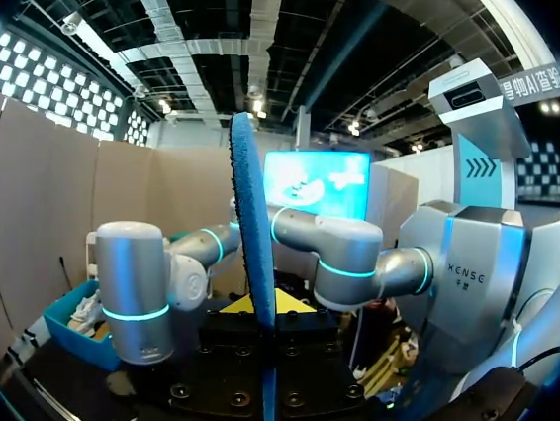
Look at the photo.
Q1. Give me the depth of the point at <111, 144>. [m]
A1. 1.854 m

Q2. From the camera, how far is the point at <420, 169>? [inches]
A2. 107.3 in

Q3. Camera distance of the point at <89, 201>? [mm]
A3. 1694 mm

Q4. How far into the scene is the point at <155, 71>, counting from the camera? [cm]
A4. 425.4 cm

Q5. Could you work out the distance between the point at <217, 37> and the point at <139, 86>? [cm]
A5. 336.5 cm

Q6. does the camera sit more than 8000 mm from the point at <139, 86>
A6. no

